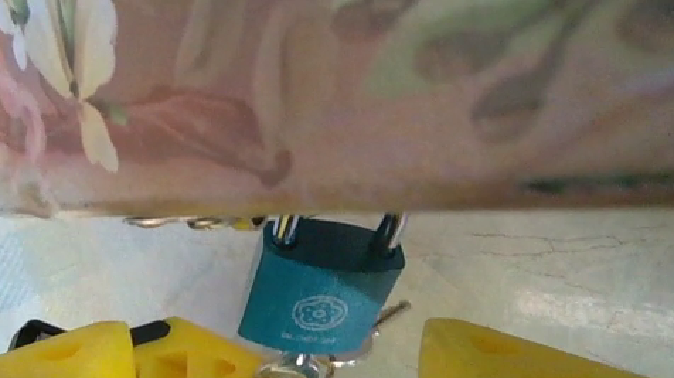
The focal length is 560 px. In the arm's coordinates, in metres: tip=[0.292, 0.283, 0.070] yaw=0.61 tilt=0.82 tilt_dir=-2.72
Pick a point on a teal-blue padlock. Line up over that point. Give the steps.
Teal-blue padlock: at (326, 273)
Spot straight below the gripper: (334, 308)
Offset right in the image: about -0.001 m
Offset up in the image: about 0.007 m
Image right, in the arm's axes = (cos(yaw), sin(yaw)) = (cos(0.61), sin(0.61)) = (0.820, 0.573)
Image up, in the arm's axes = (-sin(yaw), cos(yaw)) = (-0.573, 0.820)
Move = offset right * image right + offset up * image up = -0.001 * (0.820, 0.573) + 0.007 * (-0.573, 0.820) = (-0.005, 0.005) m
Goal = tip + move = (0.292, 0.283) + (-0.005, 0.005) = (0.287, 0.288) m
Length of the move = sqrt((-0.005)^2 + 0.005^2) = 0.007 m
Lined up already (within 0.02 m)? 0.007 < 0.02, so yes
